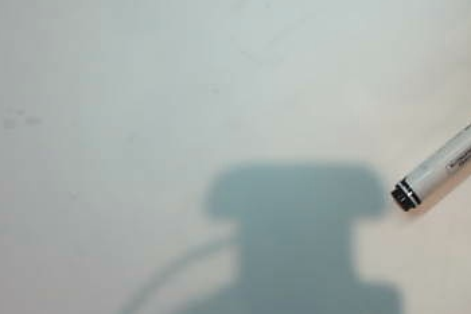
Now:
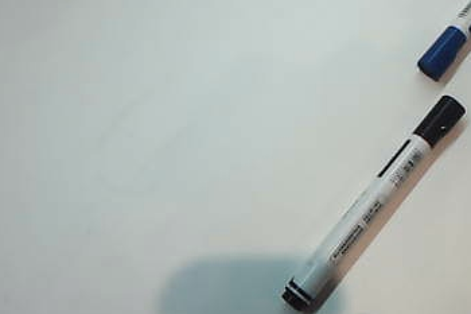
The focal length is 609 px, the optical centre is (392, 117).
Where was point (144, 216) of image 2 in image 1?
[269, 86]
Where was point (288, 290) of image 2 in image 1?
[399, 188]
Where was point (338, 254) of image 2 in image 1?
[455, 164]
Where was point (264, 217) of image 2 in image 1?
[384, 112]
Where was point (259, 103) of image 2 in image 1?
out of view
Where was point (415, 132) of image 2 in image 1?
out of view
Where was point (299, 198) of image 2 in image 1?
[423, 100]
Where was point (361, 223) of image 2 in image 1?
out of view
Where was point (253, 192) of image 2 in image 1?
[378, 84]
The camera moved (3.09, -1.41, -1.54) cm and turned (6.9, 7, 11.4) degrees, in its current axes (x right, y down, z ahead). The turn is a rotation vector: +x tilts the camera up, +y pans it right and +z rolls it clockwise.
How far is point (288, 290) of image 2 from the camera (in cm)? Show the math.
Match in image 1: (399, 188)
Lens distortion: small
With the camera's turn undone = (399, 188) rotated by (-6.9, -7, -11.4) degrees = (346, 268)
Disparity in x = 346 − 288 = 58 px
Pixels from centre = 346 − 392 = -46 px
Depth = (focal length × move right − pixels from centre × move ahead) / disparity = (609 × 3.09 − (-46) × (-1.54)) / 58 = (1881.81 − 70.84) / 58 = 1810.97 / 58 = 31.2 cm
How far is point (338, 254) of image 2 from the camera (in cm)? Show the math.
Match in image 1: (455, 164)
Lens distortion: small
With the camera's turn undone = (455, 164) rotated by (-6.9, -7, -11.4) degrees = (397, 232)
Disparity in x = 397 − 338 = 59 px
Pixels from centre = 397 − 392 = 5 px
Depth = (focal length × move right − pixels from centre × move ahead) / disparity = (609 × 3.09 − 5 × (-1.54)) / 59 = (1881.81 − (-7.7)) / 59 = 1889.51 / 59 = 32.0 cm
